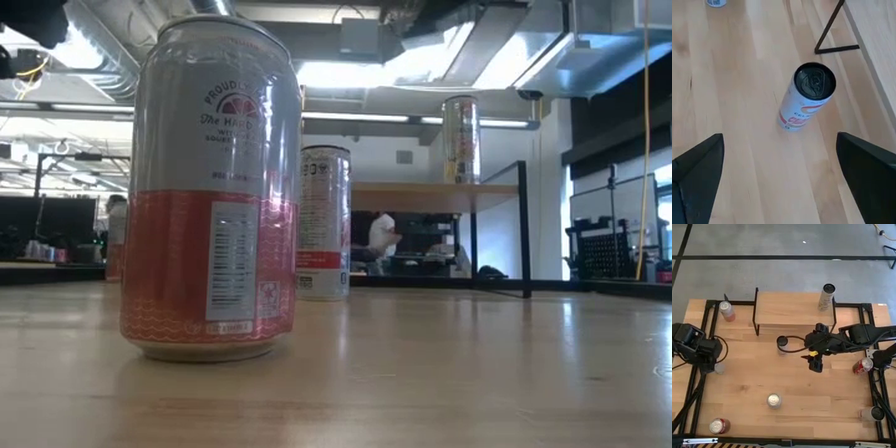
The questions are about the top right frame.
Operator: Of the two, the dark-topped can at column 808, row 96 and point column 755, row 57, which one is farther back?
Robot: point column 755, row 57
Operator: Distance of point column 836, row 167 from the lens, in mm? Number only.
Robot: 389
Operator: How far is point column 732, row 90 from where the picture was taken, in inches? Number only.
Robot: 16
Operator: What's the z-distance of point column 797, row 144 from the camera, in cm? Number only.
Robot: 39
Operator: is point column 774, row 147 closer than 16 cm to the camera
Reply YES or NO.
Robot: NO
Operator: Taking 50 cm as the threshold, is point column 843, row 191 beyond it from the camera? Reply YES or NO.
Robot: NO
